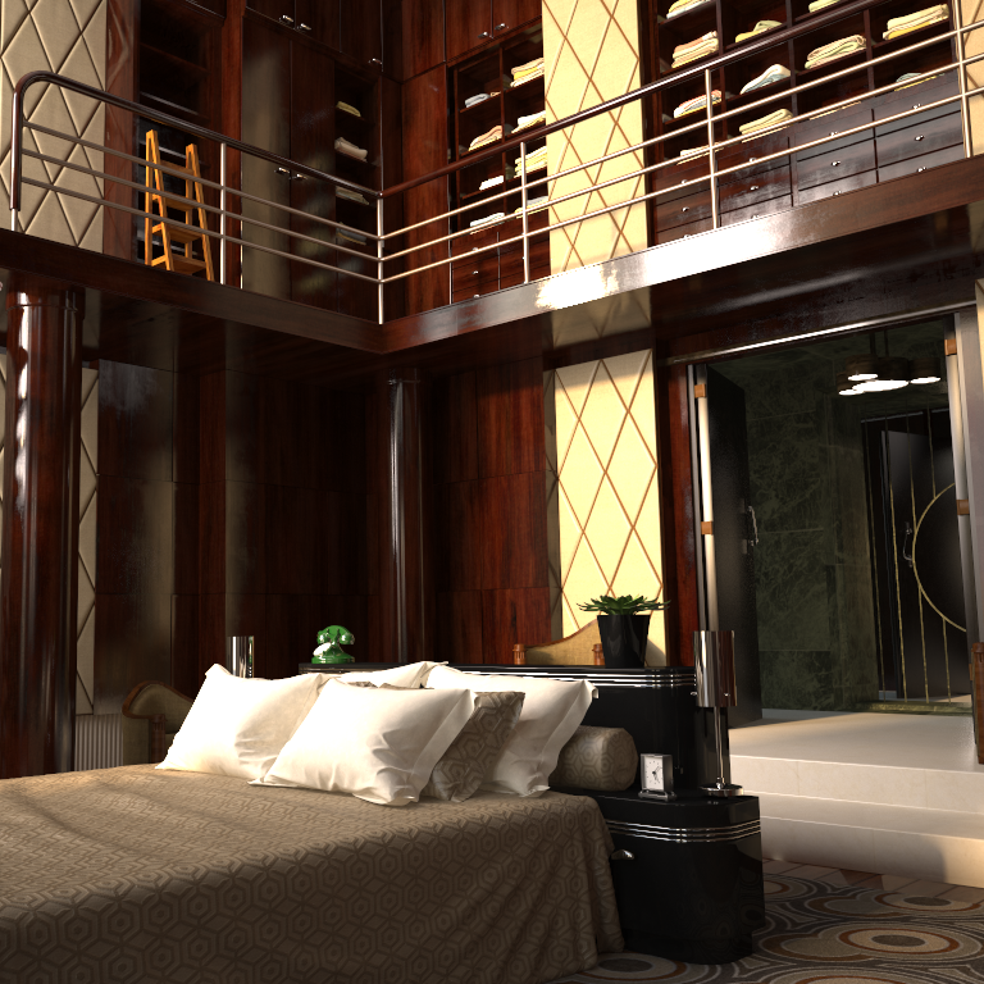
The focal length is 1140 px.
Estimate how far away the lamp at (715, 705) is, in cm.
274.5
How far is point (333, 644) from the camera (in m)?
3.966
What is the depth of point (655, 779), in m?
2.692
